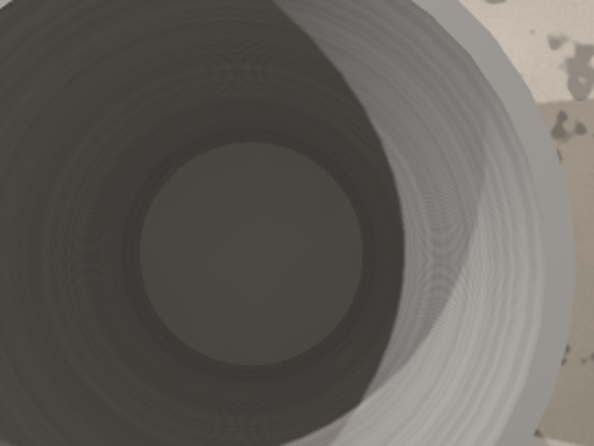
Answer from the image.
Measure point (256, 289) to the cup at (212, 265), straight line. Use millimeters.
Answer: 10 millimeters or so.
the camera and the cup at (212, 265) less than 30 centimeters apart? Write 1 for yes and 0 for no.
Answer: 1
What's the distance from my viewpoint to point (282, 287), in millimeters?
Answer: About 168 millimeters.
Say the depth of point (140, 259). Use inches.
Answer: Roughly 6.6 inches.
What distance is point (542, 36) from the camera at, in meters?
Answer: Point (542, 36) sits about 0.174 meters away.
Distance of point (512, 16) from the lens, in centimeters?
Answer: Maybe 17.4 centimeters.
